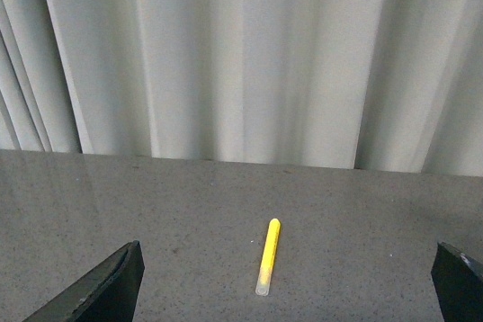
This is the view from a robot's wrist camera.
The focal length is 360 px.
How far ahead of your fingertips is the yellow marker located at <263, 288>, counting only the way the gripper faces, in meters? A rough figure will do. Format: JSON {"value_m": 0.23}
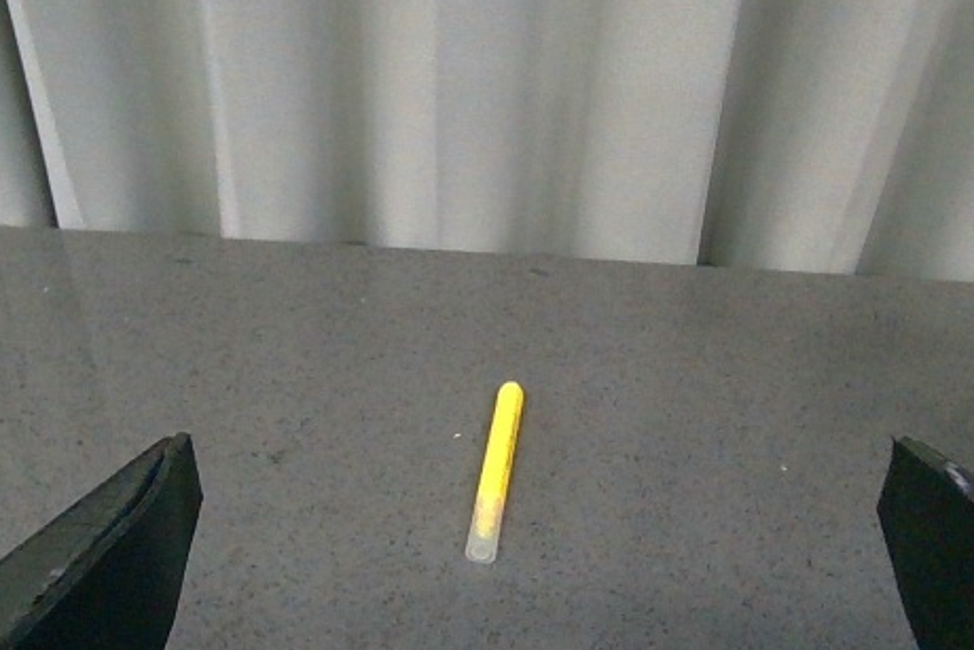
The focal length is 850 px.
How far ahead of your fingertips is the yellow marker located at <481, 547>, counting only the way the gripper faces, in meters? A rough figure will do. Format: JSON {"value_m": 0.23}
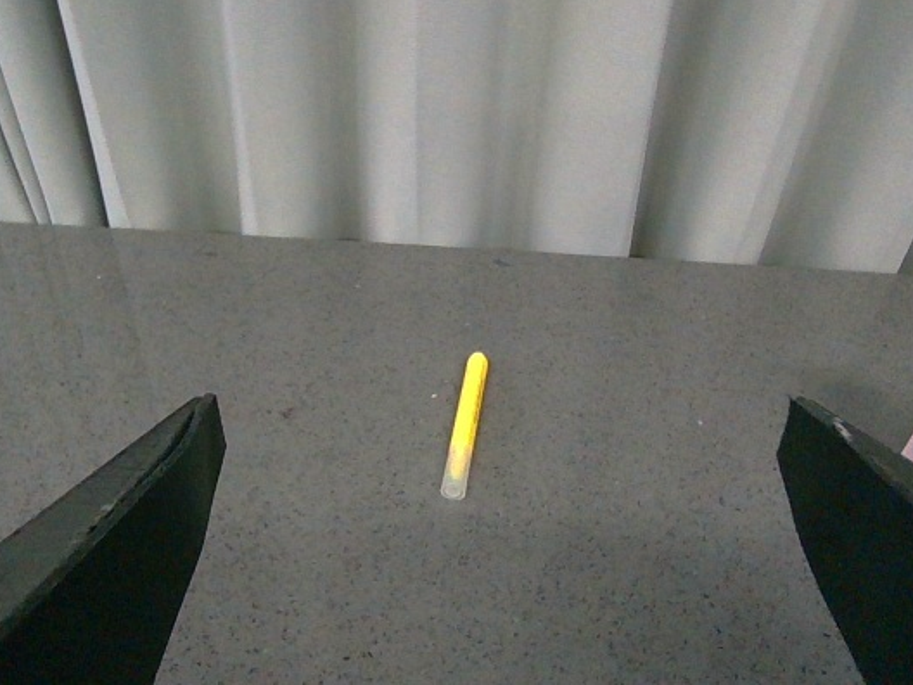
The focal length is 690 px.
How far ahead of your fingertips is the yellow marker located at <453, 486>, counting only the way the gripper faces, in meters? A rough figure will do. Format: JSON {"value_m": 0.23}
